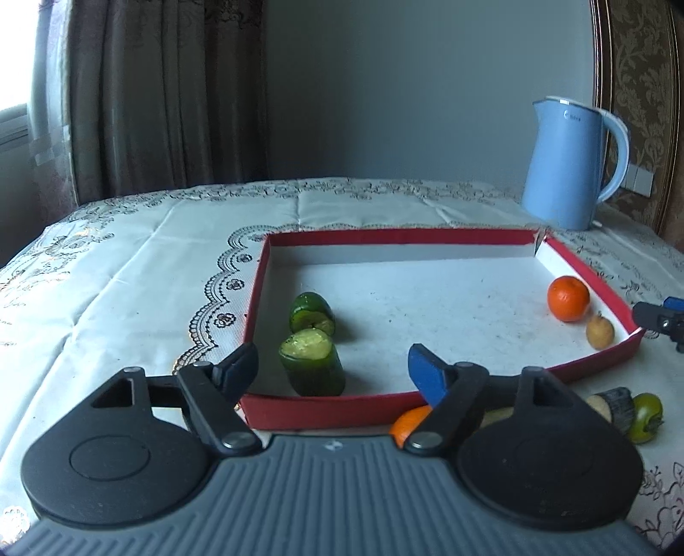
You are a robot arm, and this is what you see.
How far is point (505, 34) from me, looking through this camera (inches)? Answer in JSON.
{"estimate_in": 29.8}
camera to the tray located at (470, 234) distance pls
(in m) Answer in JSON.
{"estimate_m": 0.314}
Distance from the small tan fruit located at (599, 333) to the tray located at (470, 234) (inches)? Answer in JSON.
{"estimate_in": 6.7}
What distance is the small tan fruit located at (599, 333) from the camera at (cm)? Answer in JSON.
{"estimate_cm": 18.6}
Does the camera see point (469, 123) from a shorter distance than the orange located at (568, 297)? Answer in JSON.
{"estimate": false}
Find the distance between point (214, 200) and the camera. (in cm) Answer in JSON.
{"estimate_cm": 48.0}
